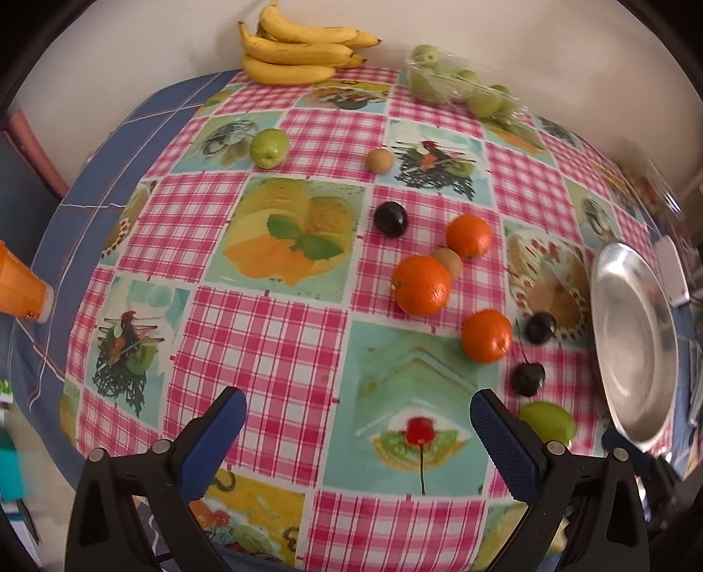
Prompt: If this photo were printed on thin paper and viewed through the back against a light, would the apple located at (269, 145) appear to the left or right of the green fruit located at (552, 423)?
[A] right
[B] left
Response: A

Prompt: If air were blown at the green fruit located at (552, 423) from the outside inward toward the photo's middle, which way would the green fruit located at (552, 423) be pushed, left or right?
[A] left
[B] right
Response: A

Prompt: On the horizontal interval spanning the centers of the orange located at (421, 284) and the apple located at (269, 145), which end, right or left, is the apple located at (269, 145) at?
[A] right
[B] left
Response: B

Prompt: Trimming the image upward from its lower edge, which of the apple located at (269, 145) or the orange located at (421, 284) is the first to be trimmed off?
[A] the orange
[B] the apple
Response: A

